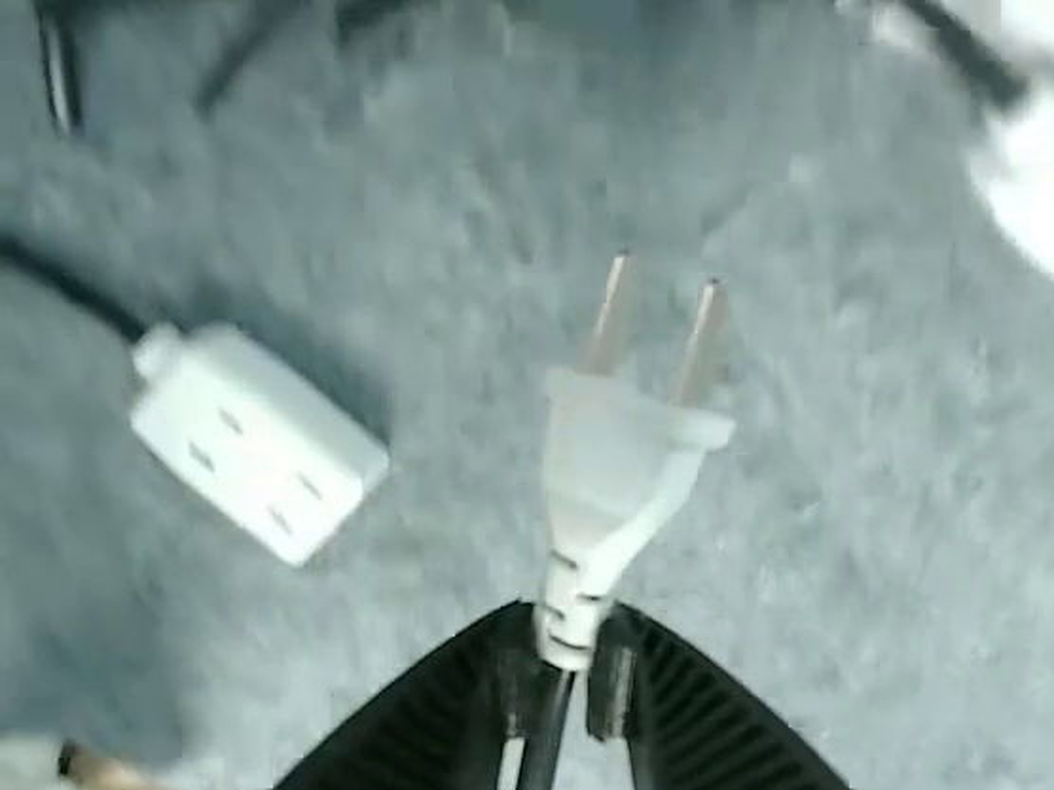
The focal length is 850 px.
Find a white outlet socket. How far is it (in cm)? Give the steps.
Pixel: (258, 438)
Opposite edges: (137, 345), (349, 514)
Size in the image = √((349 - 137)² + (514 - 345)²) = 271 px
Physical size ≈ 6.1 cm
Depth = focal length × physical size / size in the image = 850 × 6.1 / 271 = 19.1 cm
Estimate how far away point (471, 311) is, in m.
0.193
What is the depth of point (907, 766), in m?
0.247
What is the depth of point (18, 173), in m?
0.181
